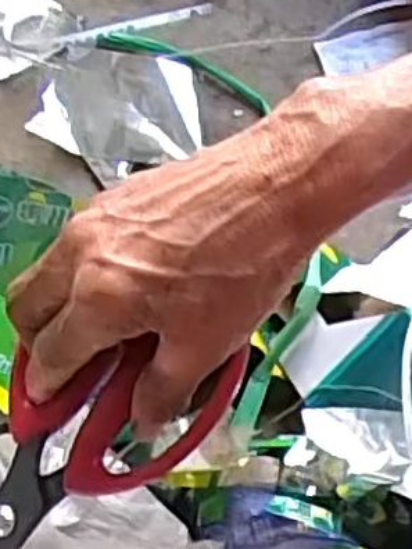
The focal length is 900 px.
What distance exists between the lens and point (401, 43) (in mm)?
621

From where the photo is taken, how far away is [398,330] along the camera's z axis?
45.5 centimetres

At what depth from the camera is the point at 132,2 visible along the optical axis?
634mm

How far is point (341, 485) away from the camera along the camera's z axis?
16.22 inches

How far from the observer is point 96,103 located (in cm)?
57.6

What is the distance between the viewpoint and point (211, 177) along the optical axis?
31.2cm

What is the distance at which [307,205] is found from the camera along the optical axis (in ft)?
0.995

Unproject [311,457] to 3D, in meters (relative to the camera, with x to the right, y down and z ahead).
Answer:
(0.051, 0.089, 0.433)

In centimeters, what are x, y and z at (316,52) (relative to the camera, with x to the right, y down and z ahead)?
(7.4, -14.8, 62.0)

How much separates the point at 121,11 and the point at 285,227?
37.1 cm

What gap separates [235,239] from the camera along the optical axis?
0.304 metres

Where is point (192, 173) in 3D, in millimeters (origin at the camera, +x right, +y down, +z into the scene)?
(-5, -35, 319)

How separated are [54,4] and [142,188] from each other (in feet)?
1.138

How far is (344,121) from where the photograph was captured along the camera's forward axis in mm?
302
